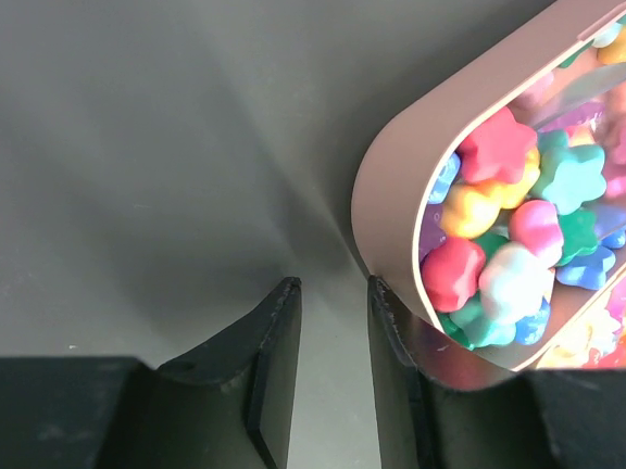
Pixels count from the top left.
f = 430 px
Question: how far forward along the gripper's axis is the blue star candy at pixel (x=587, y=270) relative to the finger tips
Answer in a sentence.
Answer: The blue star candy at pixel (x=587, y=270) lies ahead of the gripper tips, along the gripper axis, by 1.6 cm.

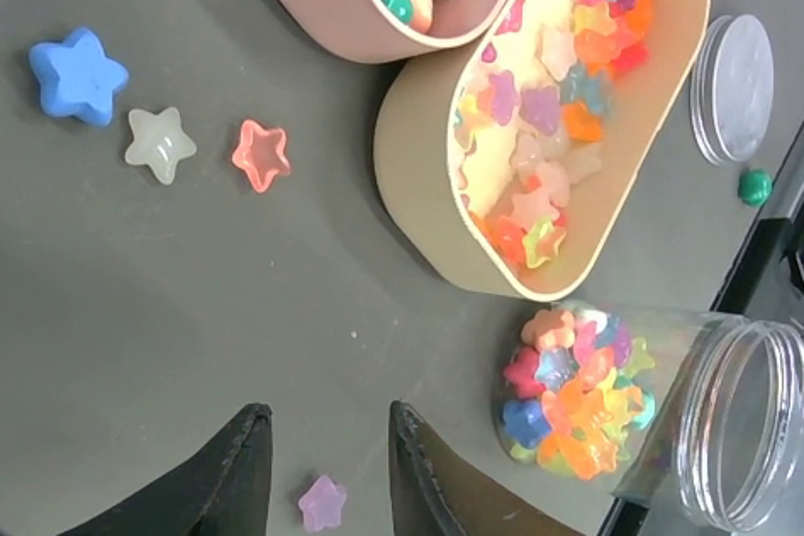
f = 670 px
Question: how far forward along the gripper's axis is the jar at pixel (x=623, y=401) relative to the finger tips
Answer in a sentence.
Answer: The jar at pixel (x=623, y=401) lies ahead of the gripper tips, along the gripper axis, by 7.3 cm.

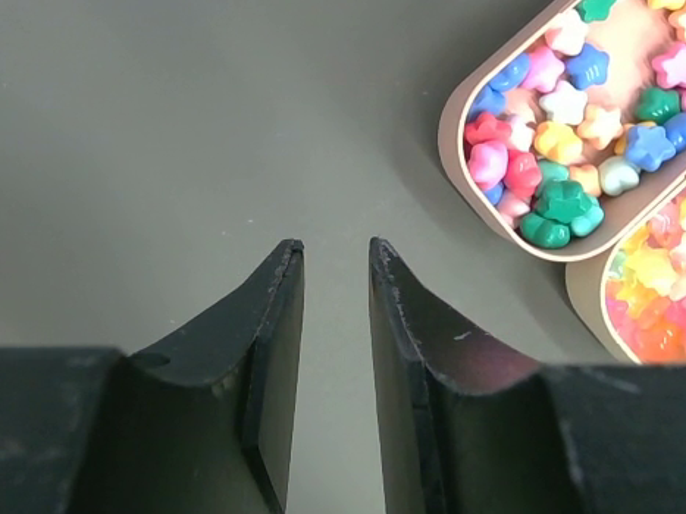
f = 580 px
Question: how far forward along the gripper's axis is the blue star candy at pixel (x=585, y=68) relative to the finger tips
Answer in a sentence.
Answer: The blue star candy at pixel (x=585, y=68) lies ahead of the gripper tips, along the gripper axis, by 15.0 cm.

